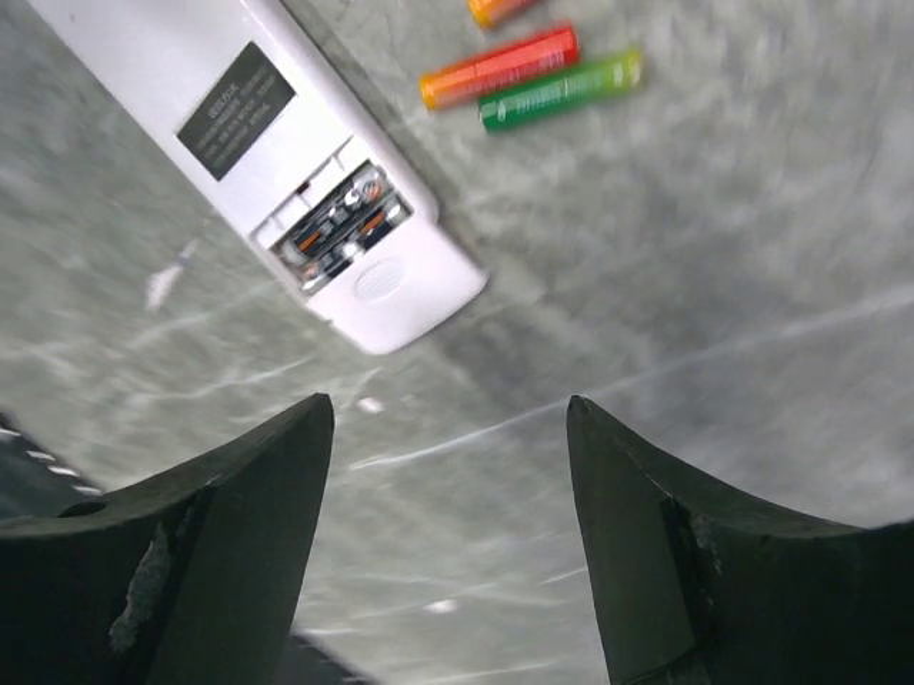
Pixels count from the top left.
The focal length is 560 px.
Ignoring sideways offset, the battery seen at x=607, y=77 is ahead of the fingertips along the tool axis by 6 centimeters.
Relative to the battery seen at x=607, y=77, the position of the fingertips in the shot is lower.
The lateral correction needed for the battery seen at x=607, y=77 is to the right.
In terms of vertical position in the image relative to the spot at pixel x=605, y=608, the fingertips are further up.
